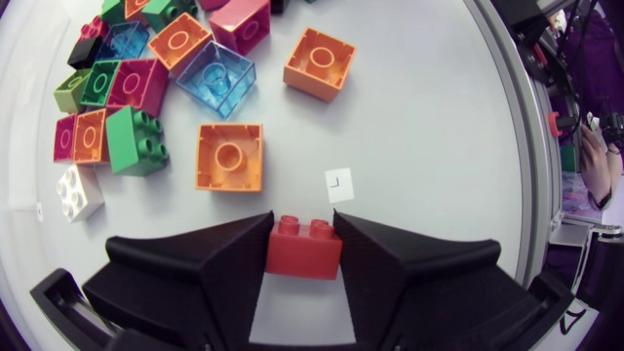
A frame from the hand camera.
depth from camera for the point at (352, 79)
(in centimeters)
Estimated at 13.4 centimeters.
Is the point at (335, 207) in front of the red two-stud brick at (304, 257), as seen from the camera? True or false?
False.
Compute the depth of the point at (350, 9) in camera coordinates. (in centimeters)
14.2 centimeters from the camera.
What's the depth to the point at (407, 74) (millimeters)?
Its depth is about 141 millimeters.
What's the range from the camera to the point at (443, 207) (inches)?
About 5.3 inches from the camera.
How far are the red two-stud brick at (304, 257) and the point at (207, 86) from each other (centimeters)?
Estimated: 9.8 centimeters.
